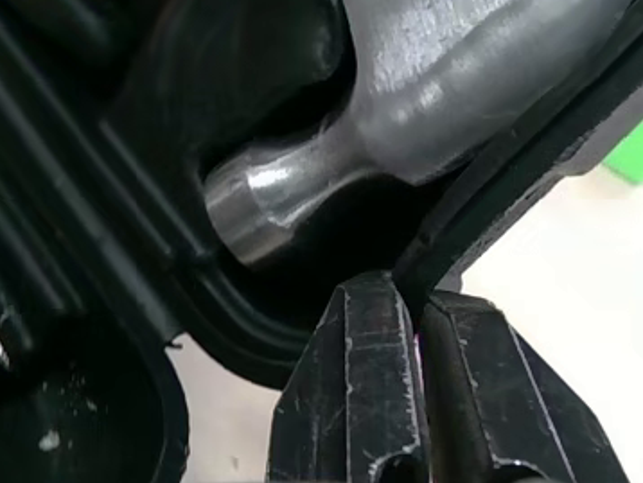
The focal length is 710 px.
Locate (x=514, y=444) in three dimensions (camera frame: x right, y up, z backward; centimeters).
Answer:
(1.8, -1.9, -6.4)

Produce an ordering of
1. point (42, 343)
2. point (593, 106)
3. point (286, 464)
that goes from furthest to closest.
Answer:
point (42, 343) → point (593, 106) → point (286, 464)

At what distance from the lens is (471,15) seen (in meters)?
0.098

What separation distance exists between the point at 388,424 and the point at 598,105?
0.165ft

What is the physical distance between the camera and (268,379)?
0.437ft

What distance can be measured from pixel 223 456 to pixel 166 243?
49 mm

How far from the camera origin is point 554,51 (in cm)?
9.1

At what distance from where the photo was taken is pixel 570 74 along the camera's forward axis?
0.092 meters

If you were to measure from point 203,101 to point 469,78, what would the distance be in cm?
5.6

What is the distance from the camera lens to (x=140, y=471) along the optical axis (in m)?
0.115

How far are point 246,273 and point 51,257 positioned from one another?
0.035 meters

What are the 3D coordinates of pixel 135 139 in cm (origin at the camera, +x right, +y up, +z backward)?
(-3.6, 2.0, -14.2)

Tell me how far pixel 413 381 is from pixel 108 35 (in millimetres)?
99

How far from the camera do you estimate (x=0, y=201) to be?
0.133 m

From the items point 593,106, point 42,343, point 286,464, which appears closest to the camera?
point 286,464

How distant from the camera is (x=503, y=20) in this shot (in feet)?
0.310

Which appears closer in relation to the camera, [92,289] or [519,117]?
[519,117]

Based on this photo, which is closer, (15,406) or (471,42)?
(471,42)

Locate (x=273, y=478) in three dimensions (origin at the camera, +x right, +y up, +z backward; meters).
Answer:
(-0.005, -0.023, -0.067)

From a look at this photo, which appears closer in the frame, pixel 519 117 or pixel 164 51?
pixel 519 117

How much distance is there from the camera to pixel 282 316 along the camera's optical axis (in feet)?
0.443

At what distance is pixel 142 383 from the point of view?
0.123 metres

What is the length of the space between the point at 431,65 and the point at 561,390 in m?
0.050
